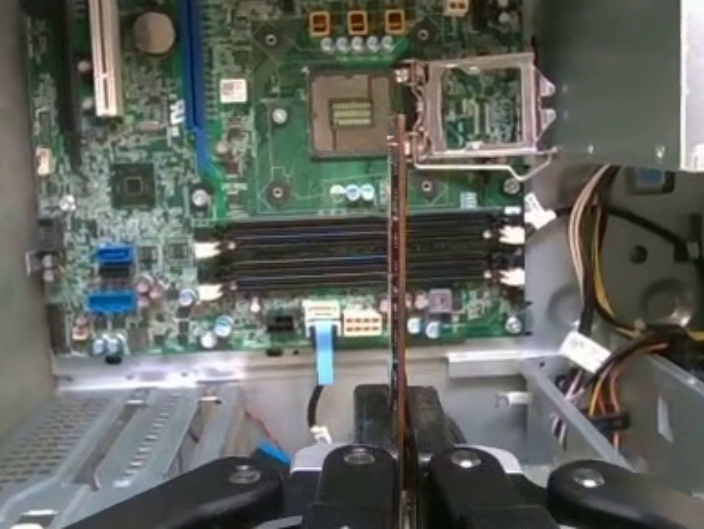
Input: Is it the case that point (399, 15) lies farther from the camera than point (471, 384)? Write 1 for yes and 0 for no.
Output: 0
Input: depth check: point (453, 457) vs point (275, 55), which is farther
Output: Point (275, 55)
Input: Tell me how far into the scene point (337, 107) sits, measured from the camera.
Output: Roughly 352 millimetres
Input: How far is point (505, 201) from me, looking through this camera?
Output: Roughly 364 millimetres
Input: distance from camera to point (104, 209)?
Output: Roughly 357 millimetres
